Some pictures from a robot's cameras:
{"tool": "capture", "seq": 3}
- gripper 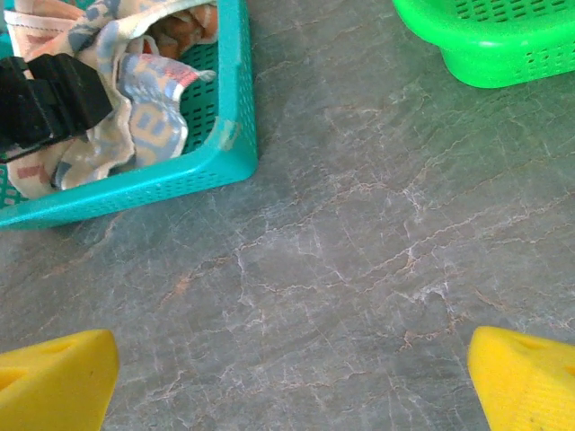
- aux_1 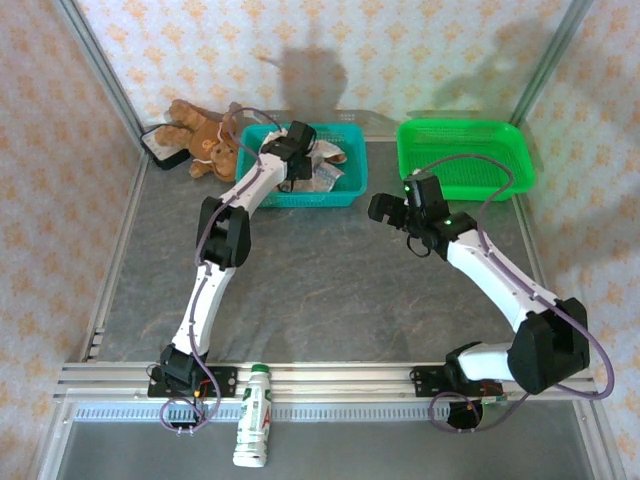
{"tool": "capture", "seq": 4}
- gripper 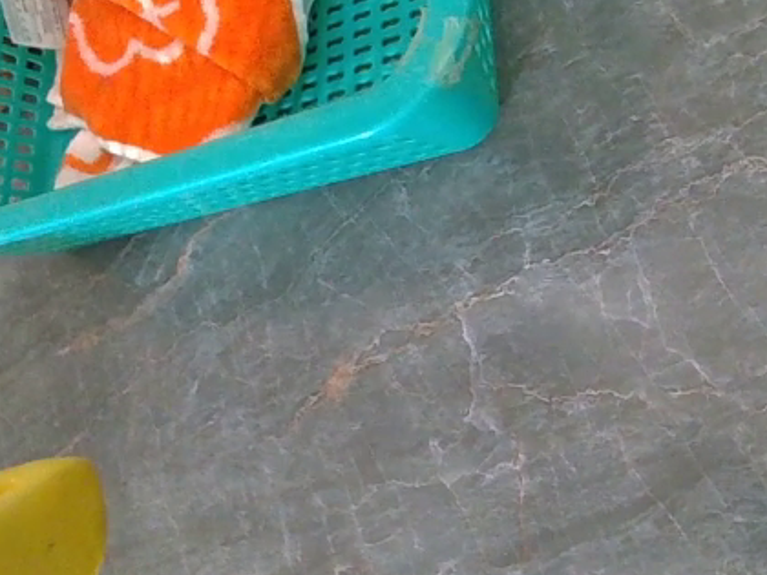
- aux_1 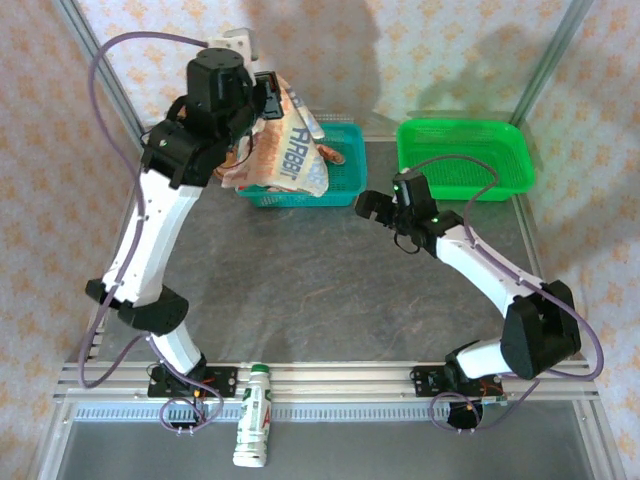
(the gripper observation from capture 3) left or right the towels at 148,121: left
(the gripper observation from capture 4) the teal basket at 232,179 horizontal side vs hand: left
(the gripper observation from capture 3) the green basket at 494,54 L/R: right
